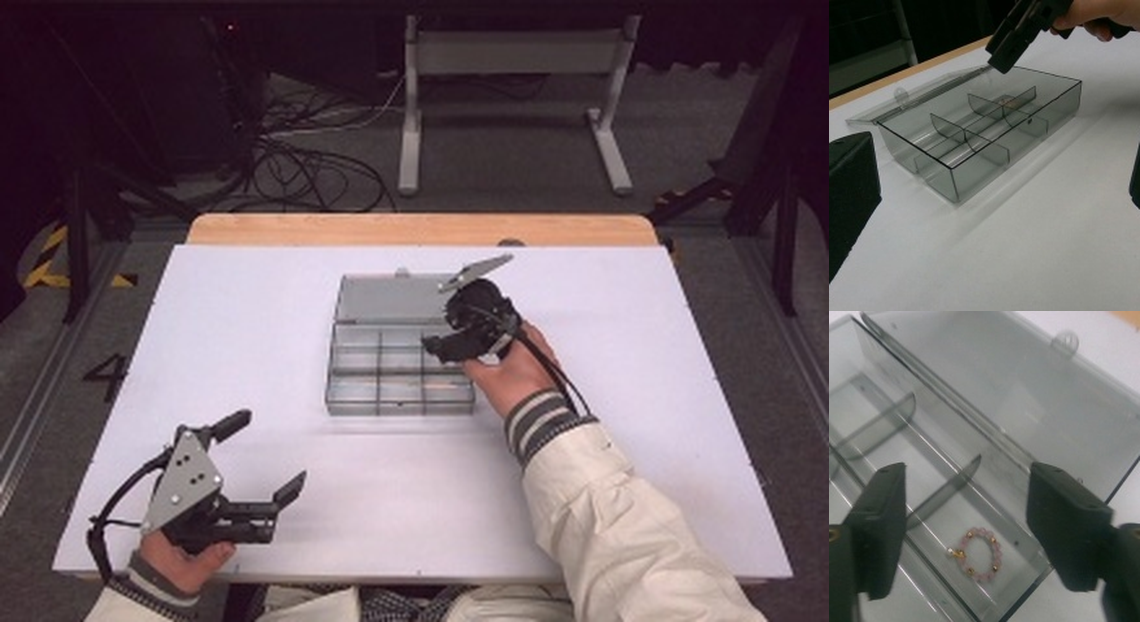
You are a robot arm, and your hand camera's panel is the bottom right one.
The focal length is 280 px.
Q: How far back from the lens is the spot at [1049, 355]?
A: The depth is 0.231m.
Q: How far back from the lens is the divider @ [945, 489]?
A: The depth is 0.149m.
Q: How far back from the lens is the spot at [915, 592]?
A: The depth is 0.145m.
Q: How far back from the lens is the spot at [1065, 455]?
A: The depth is 0.196m.
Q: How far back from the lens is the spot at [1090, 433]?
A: The depth is 0.205m.
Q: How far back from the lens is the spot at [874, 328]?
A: The depth is 0.163m.
